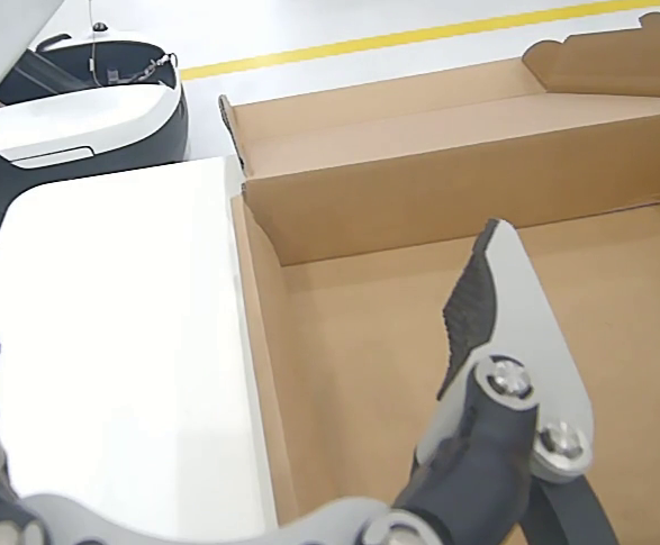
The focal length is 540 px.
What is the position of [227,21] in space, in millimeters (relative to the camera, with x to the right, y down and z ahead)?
(-423, -1093, 2216)

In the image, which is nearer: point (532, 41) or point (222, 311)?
point (222, 311)

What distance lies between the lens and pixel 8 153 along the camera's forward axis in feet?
3.71

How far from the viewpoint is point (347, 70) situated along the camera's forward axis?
6.303 feet

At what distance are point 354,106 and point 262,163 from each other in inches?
8.18

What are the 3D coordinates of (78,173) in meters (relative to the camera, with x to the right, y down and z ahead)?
(-0.601, -0.232, 1.203)

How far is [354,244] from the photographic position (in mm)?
370

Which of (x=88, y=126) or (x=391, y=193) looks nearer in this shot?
(x=391, y=193)

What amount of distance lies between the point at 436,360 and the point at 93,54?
148.8 cm

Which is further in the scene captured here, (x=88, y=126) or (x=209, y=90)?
(x=209, y=90)

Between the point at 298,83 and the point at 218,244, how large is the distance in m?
1.61

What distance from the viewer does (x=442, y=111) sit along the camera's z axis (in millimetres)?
512

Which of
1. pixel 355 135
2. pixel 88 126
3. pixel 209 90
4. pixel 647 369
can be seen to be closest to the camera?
pixel 647 369

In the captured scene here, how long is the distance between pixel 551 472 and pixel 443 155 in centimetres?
28.2

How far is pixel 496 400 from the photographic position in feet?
0.29

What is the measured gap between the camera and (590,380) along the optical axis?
31.5 centimetres

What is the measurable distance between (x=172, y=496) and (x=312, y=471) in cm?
9.2

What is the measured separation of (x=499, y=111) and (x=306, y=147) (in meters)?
0.16

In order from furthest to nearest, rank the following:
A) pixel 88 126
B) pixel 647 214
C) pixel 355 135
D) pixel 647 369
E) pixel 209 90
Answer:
pixel 209 90
pixel 88 126
pixel 355 135
pixel 647 214
pixel 647 369

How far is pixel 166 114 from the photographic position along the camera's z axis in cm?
129.0

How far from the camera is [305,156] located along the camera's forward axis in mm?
380

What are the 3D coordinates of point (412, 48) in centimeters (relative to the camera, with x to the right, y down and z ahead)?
(30.8, -81.5, 199.1)

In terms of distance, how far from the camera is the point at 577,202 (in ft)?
1.27
